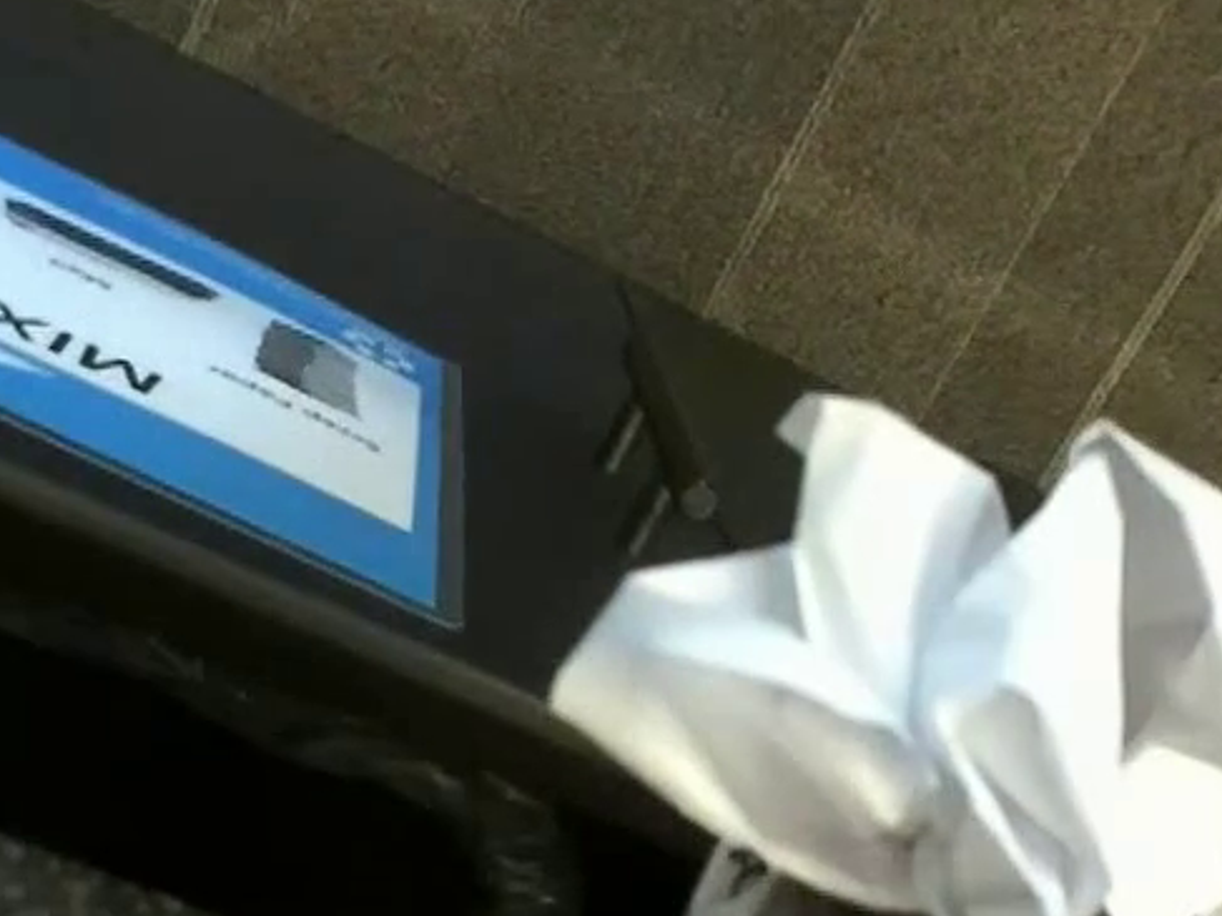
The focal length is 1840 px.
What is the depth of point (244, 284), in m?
0.542
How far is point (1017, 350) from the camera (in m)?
1.056
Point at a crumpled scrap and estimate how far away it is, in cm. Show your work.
Position in the image: (969, 686)
Edges: (825, 895), (1158, 452)
Span in pixels = sqrt((1158 - 825)^2 + (895 - 452)^2) = 554 px
True span: about 4.5 cm
Distance from the camera = focal length * true span / span in pixels = 1840 * 4.5 / 554 = 14.9 cm
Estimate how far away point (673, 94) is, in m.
0.987
